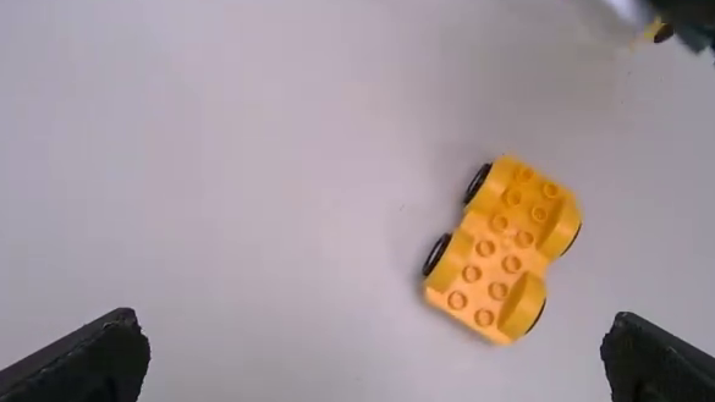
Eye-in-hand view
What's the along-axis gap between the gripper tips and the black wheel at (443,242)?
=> 14.4 cm.
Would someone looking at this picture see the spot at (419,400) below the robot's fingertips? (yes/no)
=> Yes.
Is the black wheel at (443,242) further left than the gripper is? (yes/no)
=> No.
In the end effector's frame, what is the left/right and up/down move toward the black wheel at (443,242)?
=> 3.8 cm right, then 7.9 cm down.
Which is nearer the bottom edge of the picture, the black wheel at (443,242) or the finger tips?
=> The finger tips.
